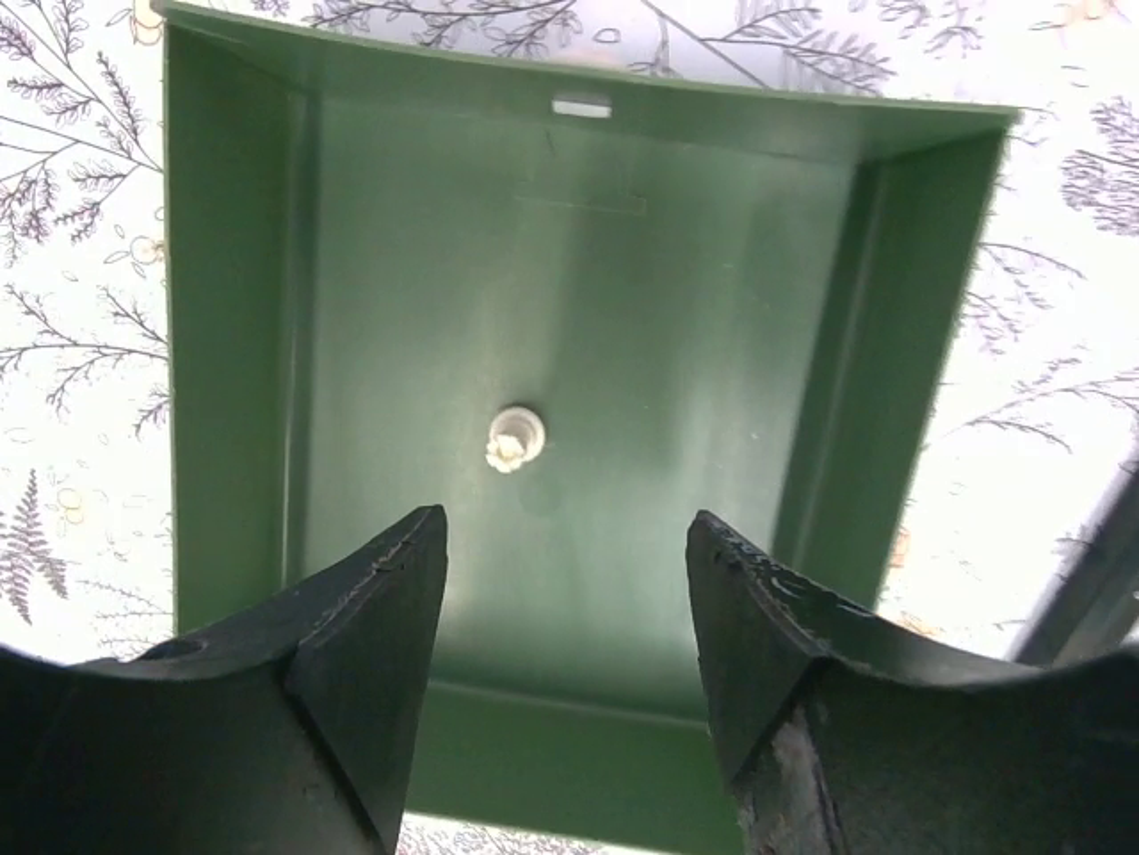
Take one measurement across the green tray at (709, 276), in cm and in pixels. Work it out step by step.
Physical size ≈ 18.4 cm
Opposite edges: (175, 395), (904, 488)
Size in the image = √((904 − 175)² + (488 − 395)²) = 735 px
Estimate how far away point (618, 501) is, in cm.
23.0
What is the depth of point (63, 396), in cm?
23.5
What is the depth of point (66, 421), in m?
0.237
